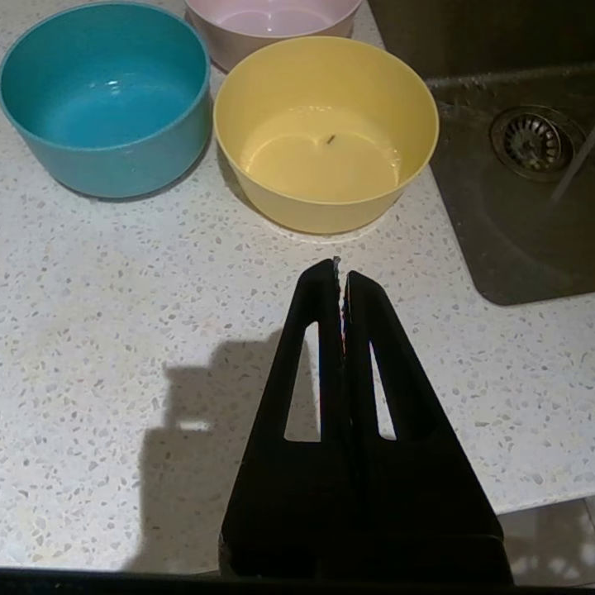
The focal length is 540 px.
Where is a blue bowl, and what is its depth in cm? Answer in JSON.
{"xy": [103, 71], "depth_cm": 33.9}
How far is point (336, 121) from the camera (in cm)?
34.3
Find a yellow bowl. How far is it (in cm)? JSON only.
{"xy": [327, 118], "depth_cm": 34.5}
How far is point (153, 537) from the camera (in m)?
0.242
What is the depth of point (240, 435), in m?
0.267
